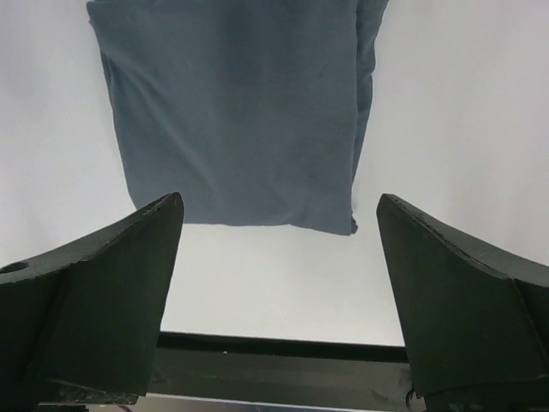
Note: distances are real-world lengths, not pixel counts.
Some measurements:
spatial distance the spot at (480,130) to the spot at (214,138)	26.8 cm.
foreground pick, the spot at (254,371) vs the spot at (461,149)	The spot at (461,149).
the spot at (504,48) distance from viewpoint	29.3 cm.
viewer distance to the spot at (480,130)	32.1 cm.
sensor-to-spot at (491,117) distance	31.5 cm.
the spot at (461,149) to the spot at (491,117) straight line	4.0 cm.
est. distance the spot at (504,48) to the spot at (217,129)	27.9 cm.
